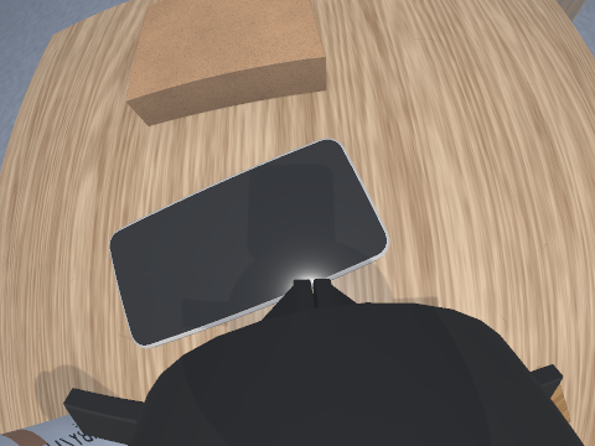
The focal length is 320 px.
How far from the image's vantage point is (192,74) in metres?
0.172

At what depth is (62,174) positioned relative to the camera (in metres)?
0.206

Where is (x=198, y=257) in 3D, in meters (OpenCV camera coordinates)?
(-0.055, 0.019, 0.170)

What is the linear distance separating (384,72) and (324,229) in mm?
124

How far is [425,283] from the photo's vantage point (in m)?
0.164

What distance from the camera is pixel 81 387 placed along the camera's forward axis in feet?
0.533

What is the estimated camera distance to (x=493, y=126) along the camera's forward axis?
18.4cm

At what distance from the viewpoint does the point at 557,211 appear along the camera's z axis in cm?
16.5

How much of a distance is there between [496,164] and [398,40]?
11.9 centimetres

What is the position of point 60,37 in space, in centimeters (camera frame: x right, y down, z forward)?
(-28.9, -22.7, 26.4)

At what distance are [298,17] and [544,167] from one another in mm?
197

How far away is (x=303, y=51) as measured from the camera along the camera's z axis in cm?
16.9

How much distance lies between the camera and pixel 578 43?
201mm

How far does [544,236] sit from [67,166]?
0.353 metres

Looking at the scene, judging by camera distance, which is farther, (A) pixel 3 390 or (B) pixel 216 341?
(A) pixel 3 390

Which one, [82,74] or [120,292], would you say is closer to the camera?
[120,292]

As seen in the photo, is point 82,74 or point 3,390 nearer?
point 3,390
